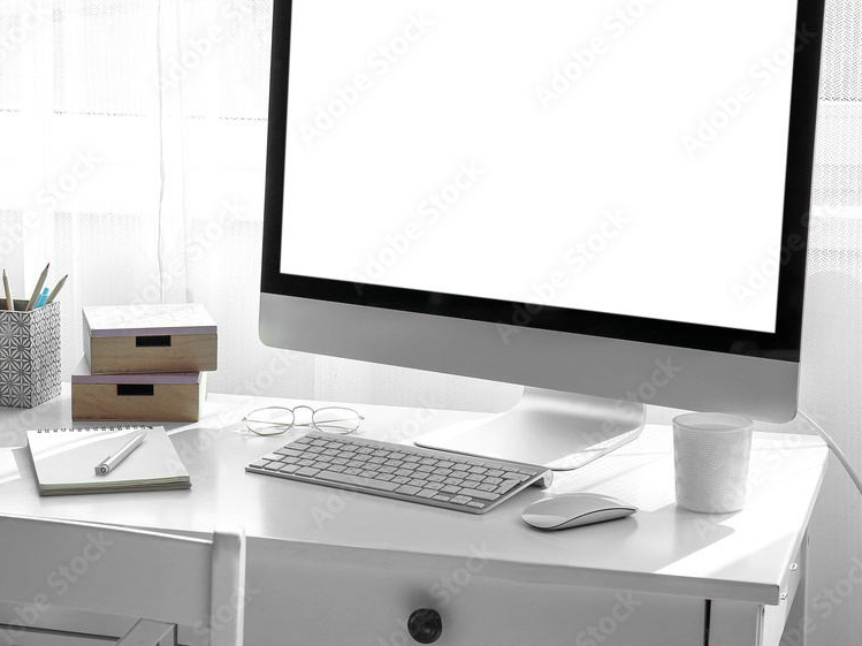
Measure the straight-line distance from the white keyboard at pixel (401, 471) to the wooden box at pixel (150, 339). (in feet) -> 1
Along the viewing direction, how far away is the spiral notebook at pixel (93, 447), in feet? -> 6
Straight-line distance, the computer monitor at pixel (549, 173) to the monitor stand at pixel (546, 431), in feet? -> 1
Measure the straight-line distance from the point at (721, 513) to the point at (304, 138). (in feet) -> 2
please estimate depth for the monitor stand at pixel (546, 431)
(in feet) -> 6
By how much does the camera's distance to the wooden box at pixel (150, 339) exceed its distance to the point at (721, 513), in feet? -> 1
